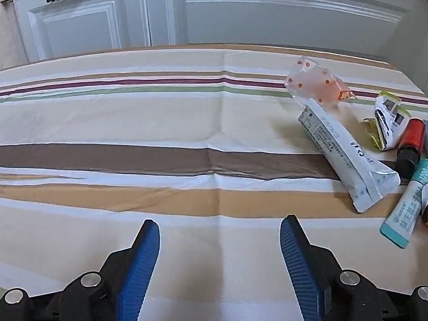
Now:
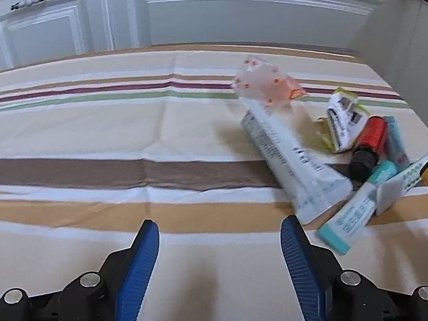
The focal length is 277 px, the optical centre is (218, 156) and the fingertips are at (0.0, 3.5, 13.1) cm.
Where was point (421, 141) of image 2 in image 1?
out of view
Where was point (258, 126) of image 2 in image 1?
[316, 122]
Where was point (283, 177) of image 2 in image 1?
[341, 169]
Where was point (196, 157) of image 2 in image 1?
[258, 148]
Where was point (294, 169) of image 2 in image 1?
[352, 162]
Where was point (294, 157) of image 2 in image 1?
[352, 151]
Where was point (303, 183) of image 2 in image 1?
[360, 175]
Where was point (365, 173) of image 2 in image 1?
[410, 170]
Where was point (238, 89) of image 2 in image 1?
[291, 89]
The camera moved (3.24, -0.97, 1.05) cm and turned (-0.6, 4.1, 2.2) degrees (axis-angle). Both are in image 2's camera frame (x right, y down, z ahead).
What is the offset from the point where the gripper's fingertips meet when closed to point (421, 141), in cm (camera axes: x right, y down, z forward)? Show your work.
Same point in image 1: out of view, so can't triangulate
Estimated depth: about 23.5 cm
Right of the camera: about 21.5 cm
Down from the camera: about -1.6 cm
Offset = (right, down, depth) - fingertips = (21.5, -1.6, 23.5) - (0.0, 3.5, 13.1) = (21.5, -5.1, 10.4) cm
If I closed now, would that point be between the fingertips? no
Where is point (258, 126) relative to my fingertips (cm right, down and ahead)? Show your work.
Same point in image 1: (316, 122)
Lens distortion: too large to triangulate
Estimated depth: about 20.0 cm
Right of the camera = (x - centre x) * depth / focal length = (258 - 218) * 20.0 / 277 = 2.9 cm
Down from the camera = (y - centre y) * depth / focal length = (126 - 156) * 20.0 / 277 = -2.2 cm
Offset = (right, down, depth) - fingertips = (2.9, -2.2, 20.0) - (0.0, 3.5, 13.1) = (2.9, -5.7, 6.9) cm
If I closed now, would that point be between the fingertips? no
